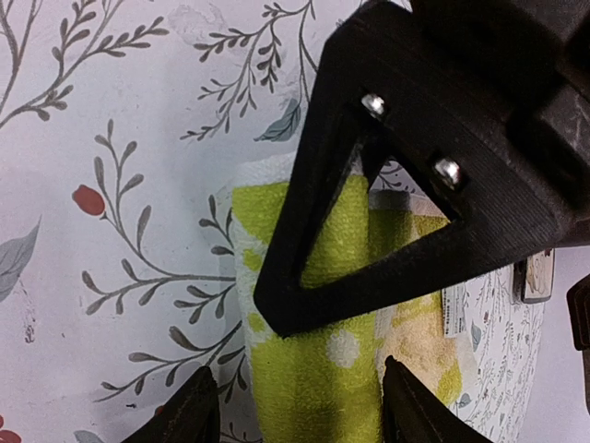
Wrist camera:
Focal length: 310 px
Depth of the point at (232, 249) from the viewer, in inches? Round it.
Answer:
~4 in
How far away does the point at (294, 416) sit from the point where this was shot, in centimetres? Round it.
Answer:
~8 cm
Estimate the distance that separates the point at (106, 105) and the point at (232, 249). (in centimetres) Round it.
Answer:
~6 cm
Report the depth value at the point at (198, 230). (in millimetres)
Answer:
~97 mm
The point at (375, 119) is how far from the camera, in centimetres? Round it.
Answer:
~6 cm
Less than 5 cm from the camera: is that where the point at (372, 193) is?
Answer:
No
